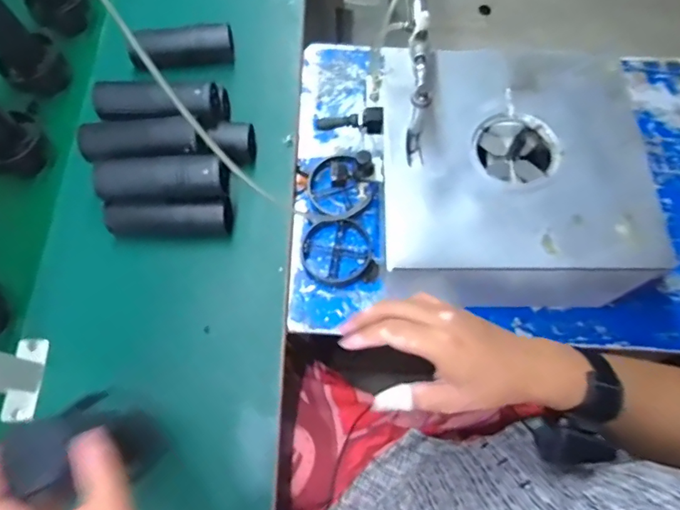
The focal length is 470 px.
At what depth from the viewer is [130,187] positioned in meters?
0.612

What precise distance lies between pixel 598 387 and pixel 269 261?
1.420 feet

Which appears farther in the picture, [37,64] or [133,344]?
[37,64]

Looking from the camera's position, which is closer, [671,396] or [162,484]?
[671,396]

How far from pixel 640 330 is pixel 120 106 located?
0.770m

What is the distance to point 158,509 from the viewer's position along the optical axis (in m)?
0.555

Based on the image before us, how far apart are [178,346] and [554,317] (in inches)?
19.96

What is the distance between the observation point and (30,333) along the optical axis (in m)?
0.629

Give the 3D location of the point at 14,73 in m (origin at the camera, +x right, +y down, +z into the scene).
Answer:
(-0.508, -0.283, 0.738)

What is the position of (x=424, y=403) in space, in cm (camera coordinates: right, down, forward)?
(7.1, 12.5, 39.8)

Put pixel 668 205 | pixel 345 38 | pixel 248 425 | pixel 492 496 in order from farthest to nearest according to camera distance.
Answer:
pixel 345 38
pixel 668 205
pixel 248 425
pixel 492 496

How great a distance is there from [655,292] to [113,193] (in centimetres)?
74.2

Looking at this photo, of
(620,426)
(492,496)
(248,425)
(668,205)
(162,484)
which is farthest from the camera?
(668,205)

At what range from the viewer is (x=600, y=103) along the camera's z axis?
57.9cm

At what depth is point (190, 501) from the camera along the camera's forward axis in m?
0.575

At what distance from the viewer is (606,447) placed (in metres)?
0.403

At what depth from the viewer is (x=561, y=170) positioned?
0.533 meters

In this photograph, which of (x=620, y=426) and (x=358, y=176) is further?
(x=358, y=176)

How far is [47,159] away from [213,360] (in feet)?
1.394

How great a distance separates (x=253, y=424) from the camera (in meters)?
0.631

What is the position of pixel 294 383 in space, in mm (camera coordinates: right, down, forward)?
(-69, 195, 720)

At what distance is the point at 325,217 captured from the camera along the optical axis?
0.693 meters

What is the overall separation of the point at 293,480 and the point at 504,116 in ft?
1.776
